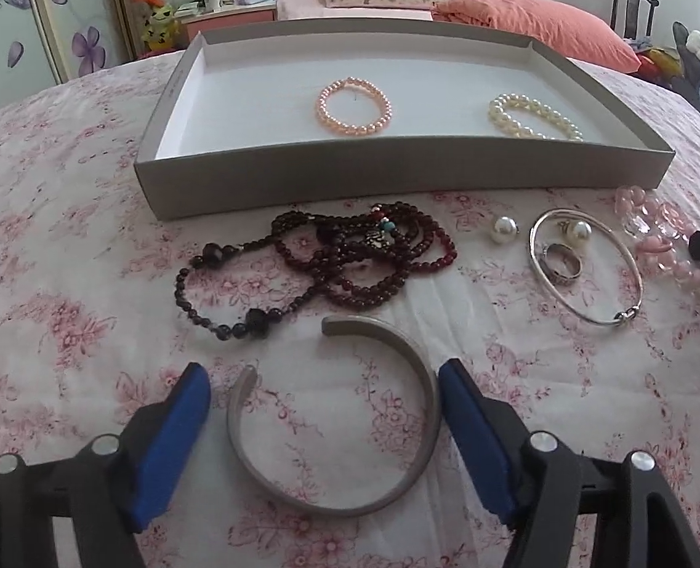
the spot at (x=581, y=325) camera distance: 0.14 m
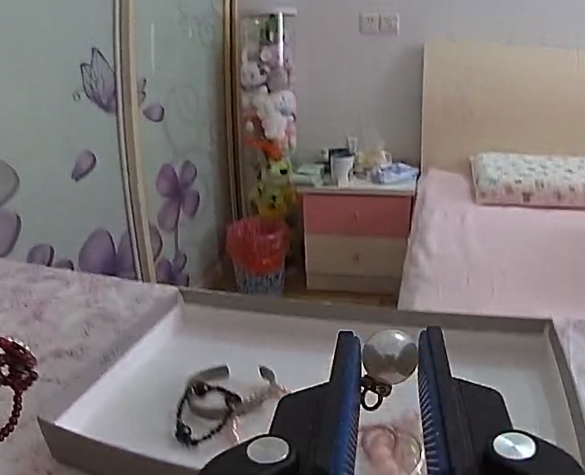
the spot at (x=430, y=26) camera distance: 2.09 m
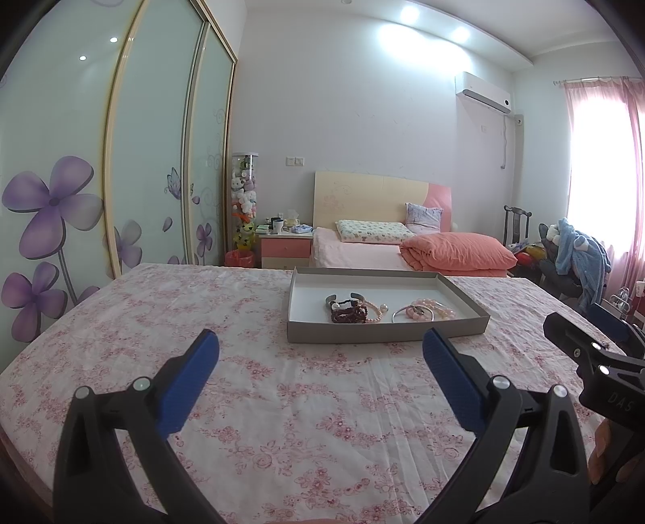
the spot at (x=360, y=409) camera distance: 0.22 m
